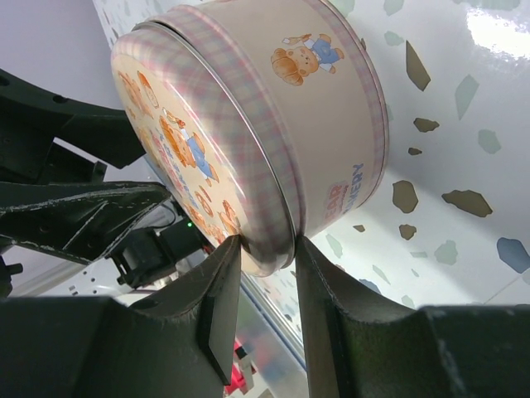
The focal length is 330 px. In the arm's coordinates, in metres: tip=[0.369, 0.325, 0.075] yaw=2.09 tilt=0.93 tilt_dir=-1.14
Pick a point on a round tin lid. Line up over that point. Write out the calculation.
Round tin lid: pixel (188, 124)
Going straight down, the gripper lands at: (268, 243)
Error right in the picture ≈ -0.027 m
Error up in the picture ≈ 0.055 m
Picture right, in the arm's axes = (cos(yaw), sin(yaw)) = (cos(2.09), sin(2.09)) = (-0.496, 0.868)
Picture up, in the arm's axes = (-sin(yaw), cos(yaw)) = (-0.868, -0.496)
Move = error right × picture right + error up × picture up = -0.027 × (-0.496, 0.868) + 0.055 × (-0.868, -0.496) = (-0.034, -0.051) m
Goal = tip + move = (0.369, 0.325) + (-0.034, -0.051) = (0.335, 0.274) m
Distance to move = √((-0.034)² + (-0.051)²) = 0.061 m
Lined up before moving (within 0.02 m)? 0.061 ≥ 0.02, so no
